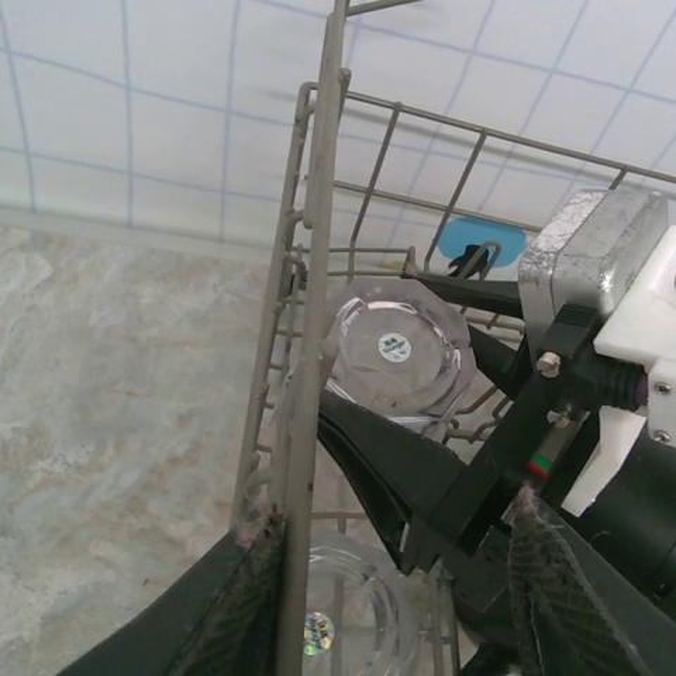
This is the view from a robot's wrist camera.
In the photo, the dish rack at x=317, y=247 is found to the left of the gripper.
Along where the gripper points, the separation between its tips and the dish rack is 2.5 in.
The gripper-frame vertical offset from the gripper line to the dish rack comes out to 1.2 in up.
